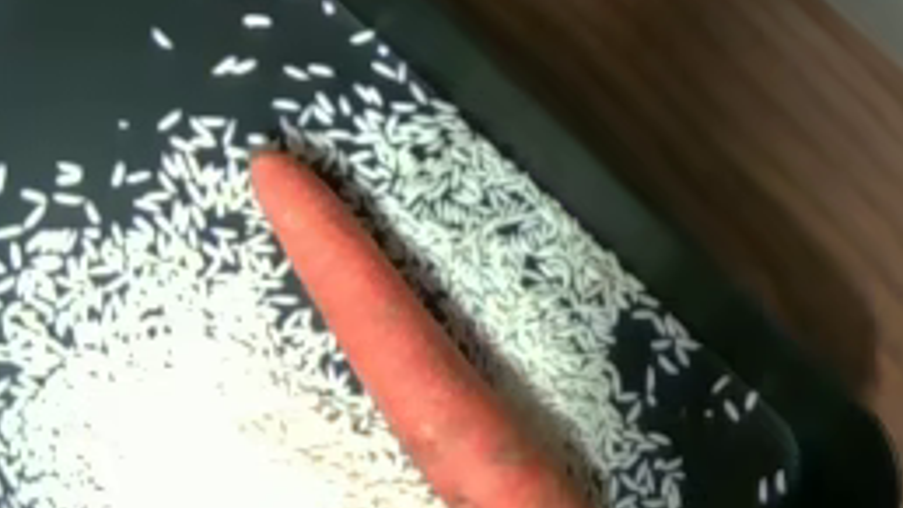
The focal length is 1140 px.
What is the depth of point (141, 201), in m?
0.29
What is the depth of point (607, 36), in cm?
31.6
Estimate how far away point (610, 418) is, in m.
0.31
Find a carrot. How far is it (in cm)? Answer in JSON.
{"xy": [505, 488], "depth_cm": 27.7}
